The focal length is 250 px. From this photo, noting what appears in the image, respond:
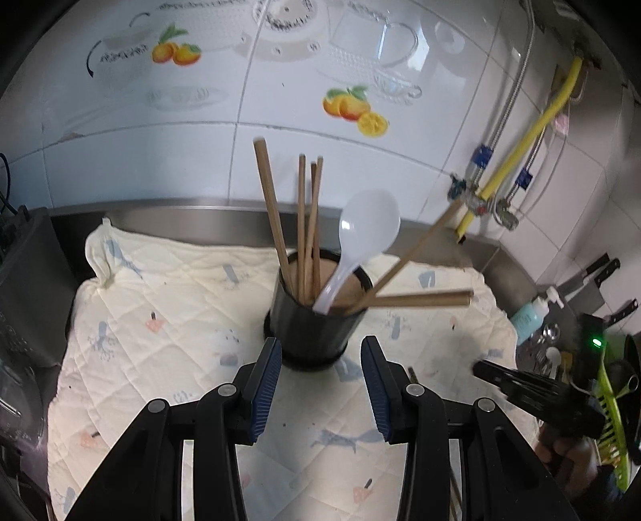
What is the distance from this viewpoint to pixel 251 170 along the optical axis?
300mm

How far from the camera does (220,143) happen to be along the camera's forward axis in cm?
26.0

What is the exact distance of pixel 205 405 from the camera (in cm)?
6.6

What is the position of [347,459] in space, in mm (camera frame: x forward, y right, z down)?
(218, 30, 201)

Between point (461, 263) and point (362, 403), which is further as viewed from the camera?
point (461, 263)

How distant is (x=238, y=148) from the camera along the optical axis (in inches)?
10.71

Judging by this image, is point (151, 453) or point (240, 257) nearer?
point (151, 453)

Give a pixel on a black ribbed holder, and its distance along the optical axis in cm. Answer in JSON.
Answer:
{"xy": [317, 324], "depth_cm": 23.1}

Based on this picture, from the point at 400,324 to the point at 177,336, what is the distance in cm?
33.5

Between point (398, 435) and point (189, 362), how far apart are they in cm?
26.6

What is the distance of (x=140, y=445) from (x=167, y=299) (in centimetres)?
30.2

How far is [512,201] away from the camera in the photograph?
0.451 m

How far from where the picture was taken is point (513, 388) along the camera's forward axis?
160mm

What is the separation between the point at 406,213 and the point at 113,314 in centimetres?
50.1

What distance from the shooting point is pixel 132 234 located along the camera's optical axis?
270 millimetres

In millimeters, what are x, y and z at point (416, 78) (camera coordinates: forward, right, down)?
(238, 131, -276)

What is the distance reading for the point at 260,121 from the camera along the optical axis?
0.831ft

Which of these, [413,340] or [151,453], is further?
[413,340]
